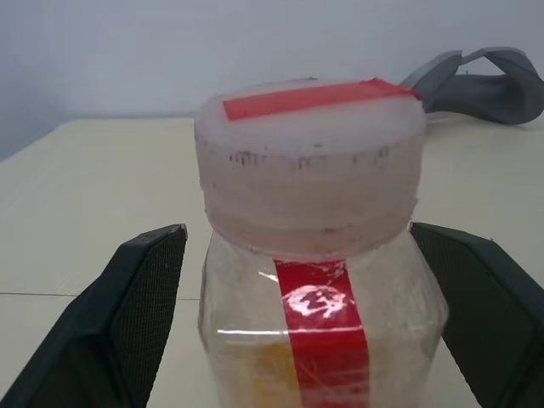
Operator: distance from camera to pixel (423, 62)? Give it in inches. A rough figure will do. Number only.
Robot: 18
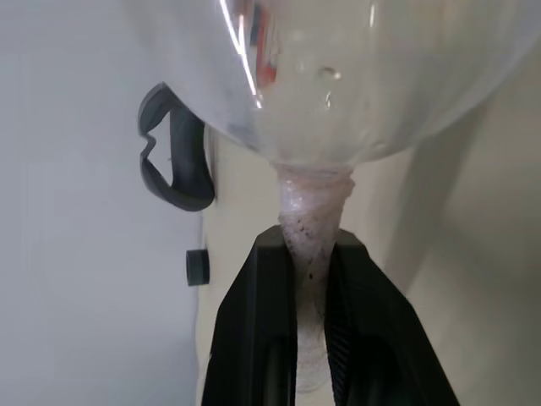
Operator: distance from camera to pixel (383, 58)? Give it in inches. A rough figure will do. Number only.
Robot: 3
